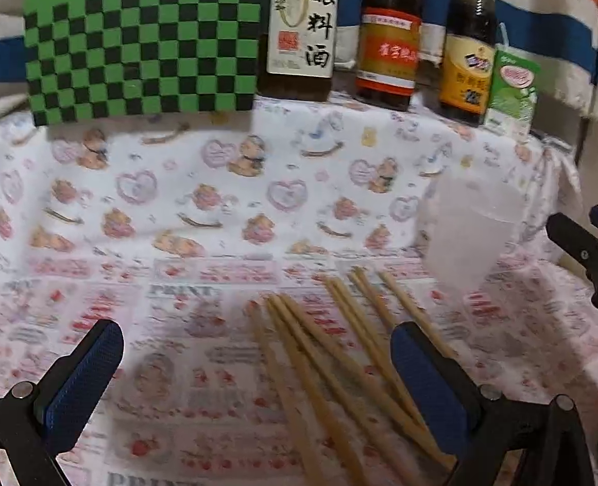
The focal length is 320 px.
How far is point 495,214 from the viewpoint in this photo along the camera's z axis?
0.798 feet

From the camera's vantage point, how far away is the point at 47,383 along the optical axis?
0.058m

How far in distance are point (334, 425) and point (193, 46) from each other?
258 millimetres

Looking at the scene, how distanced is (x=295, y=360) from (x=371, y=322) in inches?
2.93

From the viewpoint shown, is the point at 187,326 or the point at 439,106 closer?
the point at 187,326

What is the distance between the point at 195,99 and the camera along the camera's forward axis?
0.195 m

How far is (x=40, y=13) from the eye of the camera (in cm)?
11.6

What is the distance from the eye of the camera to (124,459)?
0.125m

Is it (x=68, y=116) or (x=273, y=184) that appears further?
(x=273, y=184)

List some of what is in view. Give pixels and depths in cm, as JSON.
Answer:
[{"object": "green checkered box", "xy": [143, 36], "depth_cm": 15.7}]

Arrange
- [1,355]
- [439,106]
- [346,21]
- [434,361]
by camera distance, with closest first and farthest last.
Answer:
1. [434,361]
2. [1,355]
3. [346,21]
4. [439,106]

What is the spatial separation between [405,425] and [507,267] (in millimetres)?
279

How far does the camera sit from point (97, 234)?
251mm

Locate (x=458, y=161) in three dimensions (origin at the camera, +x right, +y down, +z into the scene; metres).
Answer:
(0.177, -0.086, 0.308)

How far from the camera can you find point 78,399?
0.063 meters

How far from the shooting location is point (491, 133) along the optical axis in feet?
1.008

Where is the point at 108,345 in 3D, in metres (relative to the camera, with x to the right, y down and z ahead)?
(-0.061, 0.034, 0.085)

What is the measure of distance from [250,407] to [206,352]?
0.171ft
